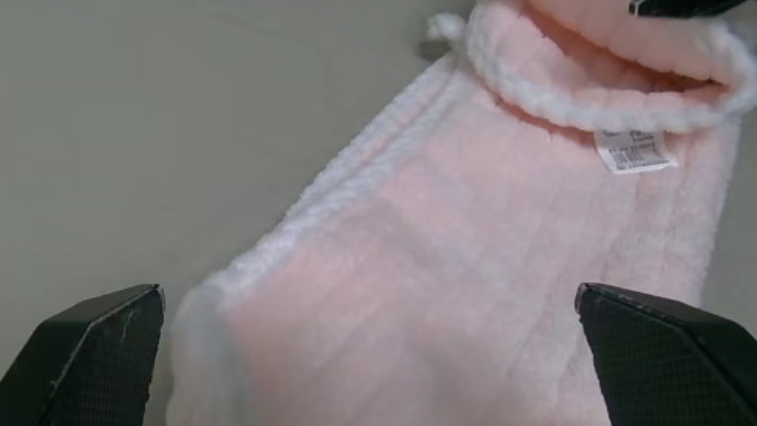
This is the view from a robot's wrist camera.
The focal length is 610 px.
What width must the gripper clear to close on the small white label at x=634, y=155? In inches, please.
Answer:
1.0 in
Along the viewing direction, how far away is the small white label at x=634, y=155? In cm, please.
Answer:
21.7 cm
